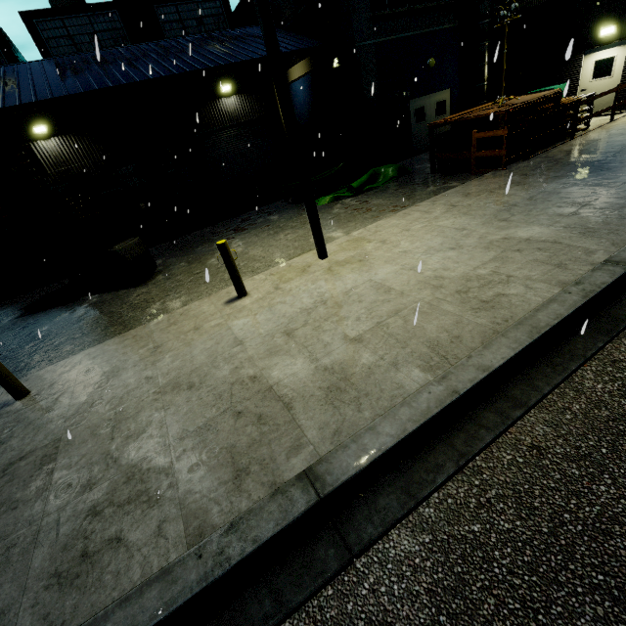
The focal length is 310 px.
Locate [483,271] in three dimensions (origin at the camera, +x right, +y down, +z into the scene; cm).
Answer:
(276, -67, 505)

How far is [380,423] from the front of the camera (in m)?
3.10

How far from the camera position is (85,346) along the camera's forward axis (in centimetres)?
666

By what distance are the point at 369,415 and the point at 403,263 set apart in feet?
11.8

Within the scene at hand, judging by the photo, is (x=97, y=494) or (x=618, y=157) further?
(x=618, y=157)

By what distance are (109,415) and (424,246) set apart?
6.14 m

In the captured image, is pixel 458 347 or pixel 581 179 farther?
pixel 581 179

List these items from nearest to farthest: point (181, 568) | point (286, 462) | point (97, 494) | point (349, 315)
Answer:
point (181, 568) < point (286, 462) < point (97, 494) < point (349, 315)

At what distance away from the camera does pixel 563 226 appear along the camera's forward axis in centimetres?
569

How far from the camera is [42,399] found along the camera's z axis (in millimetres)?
5023

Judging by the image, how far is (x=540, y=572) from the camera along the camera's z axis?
2.13 metres

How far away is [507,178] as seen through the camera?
8977mm

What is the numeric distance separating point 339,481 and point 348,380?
123 cm

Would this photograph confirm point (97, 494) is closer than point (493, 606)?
No

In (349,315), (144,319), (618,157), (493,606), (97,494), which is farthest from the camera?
(618,157)

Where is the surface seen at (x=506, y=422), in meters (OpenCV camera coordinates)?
(1.86, 1.05, 3.02)

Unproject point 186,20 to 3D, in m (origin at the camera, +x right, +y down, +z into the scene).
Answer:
(-7.51, -17.36, 18.55)

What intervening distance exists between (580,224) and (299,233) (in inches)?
268

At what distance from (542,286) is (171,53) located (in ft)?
58.4

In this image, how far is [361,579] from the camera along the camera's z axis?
233 centimetres

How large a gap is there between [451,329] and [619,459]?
75.8 inches

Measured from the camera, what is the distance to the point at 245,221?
43.7 feet

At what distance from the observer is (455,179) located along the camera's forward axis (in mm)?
10836
